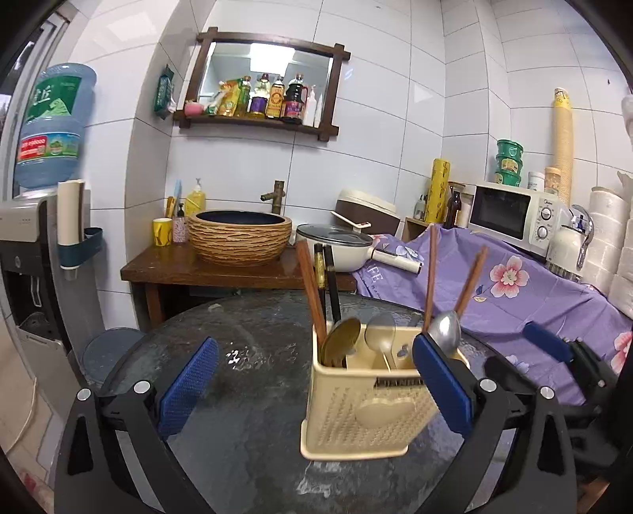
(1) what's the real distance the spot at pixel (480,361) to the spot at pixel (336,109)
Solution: 120 centimeters
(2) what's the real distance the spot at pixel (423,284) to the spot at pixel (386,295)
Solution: 13 centimeters
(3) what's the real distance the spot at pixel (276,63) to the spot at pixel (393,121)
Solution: 70 centimeters
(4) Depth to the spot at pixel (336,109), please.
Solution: 103 centimeters
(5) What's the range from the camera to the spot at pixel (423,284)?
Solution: 78 centimeters
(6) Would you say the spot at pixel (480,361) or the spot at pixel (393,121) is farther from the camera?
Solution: the spot at pixel (393,121)
